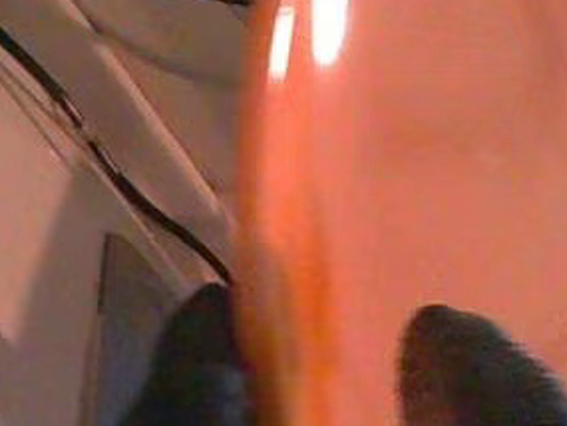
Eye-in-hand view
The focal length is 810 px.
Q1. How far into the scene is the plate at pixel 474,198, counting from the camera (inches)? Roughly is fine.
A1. It's about 7 inches away.

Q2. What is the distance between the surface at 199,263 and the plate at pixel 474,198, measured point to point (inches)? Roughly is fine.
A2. Roughly 12 inches in a straight line.

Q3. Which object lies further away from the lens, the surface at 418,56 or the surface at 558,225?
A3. That would be the surface at 558,225.

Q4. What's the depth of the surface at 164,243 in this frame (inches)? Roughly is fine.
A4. Approximately 16 inches.

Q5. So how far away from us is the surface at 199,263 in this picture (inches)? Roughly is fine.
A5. Depth: 18 inches.

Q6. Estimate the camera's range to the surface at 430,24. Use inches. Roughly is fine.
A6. 6 inches from the camera.

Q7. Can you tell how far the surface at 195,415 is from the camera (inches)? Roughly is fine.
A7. Depth: 3 inches.

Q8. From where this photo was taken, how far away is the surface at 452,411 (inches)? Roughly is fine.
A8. It's roughly 3 inches from the lens.

